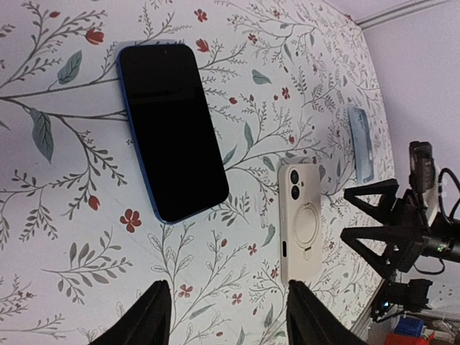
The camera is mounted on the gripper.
[INFO] forward reach from the gripper tips to the phone seen at (176,145) (centimeters): 12
[INFO] hand lateral shift for the phone seen at (176,145) (centimeters; positive means right): -4
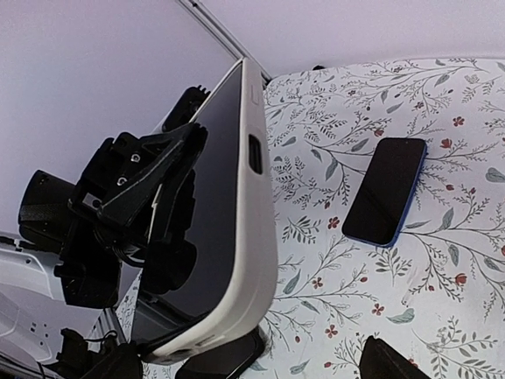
[INFO] forward reach from the gripper tips to the black phone seen at (210,371) (centimeters): 16
[INFO] hand lateral shift for the black phone seen at (210,371) (centimeters; use signs: + is right): -5
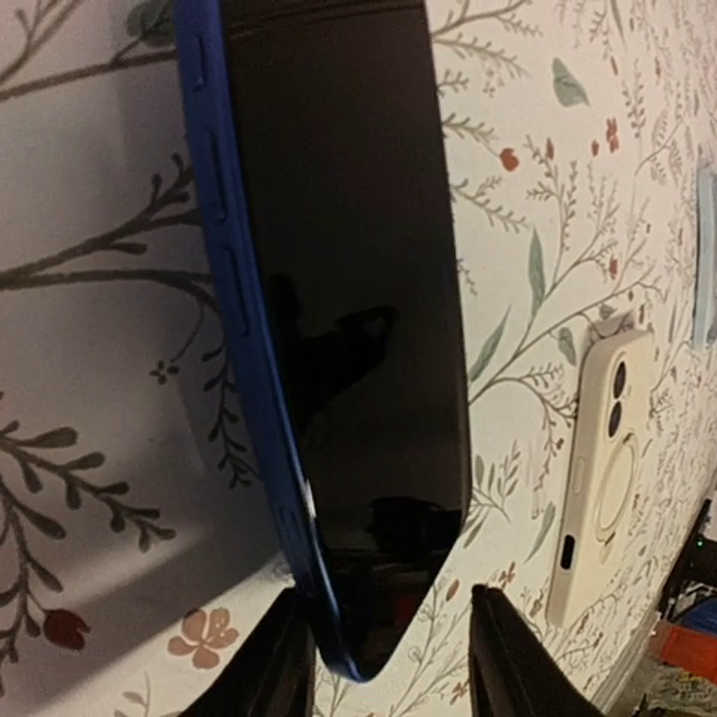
[INFO] forward reach from the gripper tips to the phone seen at (616,369) (centimeters): 11
[INFO] hand lateral shift for the phone seen at (616,369) (centimeters; count right as positive): 9
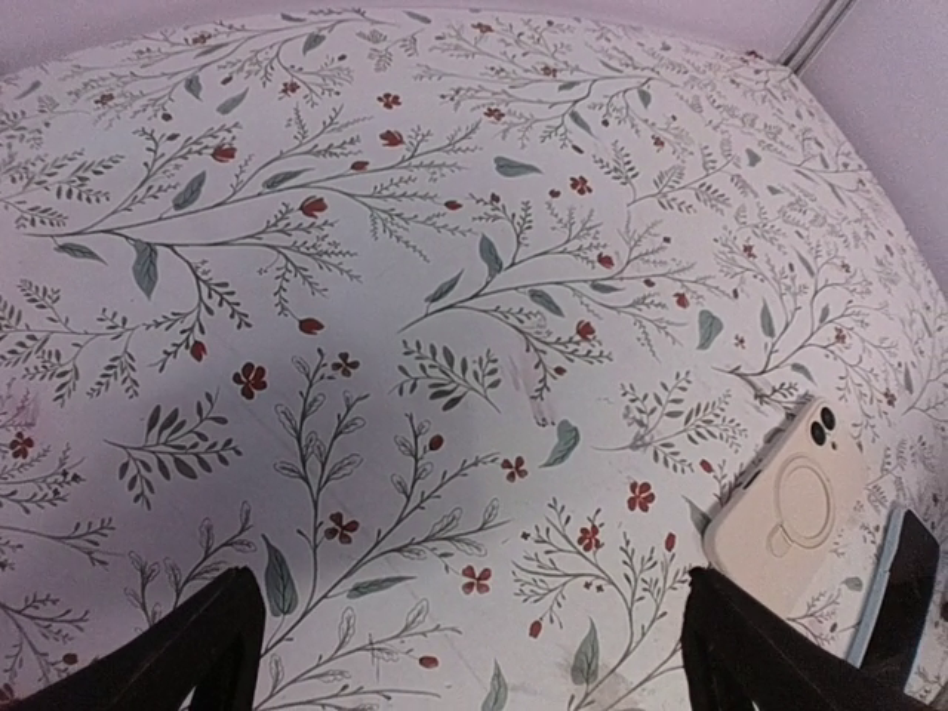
[INFO] forward reach from the gripper tips to the phone seen at (768,539) (centimeters): 10
[INFO] hand lateral shift for the phone seen at (768,539) (centimeters; count right as positive): 16
